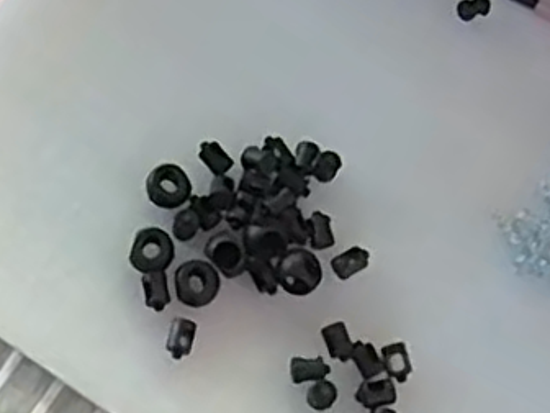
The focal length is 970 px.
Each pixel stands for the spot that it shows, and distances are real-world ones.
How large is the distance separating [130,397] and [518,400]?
0.148 m

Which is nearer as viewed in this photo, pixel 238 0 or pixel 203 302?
pixel 203 302

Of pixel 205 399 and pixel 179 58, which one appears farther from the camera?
pixel 179 58

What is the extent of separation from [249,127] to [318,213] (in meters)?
0.046

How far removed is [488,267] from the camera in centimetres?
40.0

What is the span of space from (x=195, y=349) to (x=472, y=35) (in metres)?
0.194

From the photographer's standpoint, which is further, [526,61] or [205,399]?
[526,61]

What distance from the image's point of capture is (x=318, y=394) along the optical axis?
36.6 cm

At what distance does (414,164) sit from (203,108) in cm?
9.1

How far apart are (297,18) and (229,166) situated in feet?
0.263

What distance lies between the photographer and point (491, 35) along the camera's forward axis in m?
0.450

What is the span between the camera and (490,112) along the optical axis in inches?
16.98

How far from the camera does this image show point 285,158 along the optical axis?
398 mm

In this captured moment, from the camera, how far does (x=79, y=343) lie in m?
0.364

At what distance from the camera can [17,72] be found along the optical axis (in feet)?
1.315

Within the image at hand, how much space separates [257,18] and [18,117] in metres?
0.112

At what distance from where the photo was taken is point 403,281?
15.38 inches

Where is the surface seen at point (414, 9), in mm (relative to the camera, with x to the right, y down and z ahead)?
(63, -90, 445)

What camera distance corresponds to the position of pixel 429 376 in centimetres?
37.9

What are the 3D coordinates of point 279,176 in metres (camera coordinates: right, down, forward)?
(0.001, -0.012, 0.395)

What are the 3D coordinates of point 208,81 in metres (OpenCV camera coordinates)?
(-0.028, -0.053, 0.409)
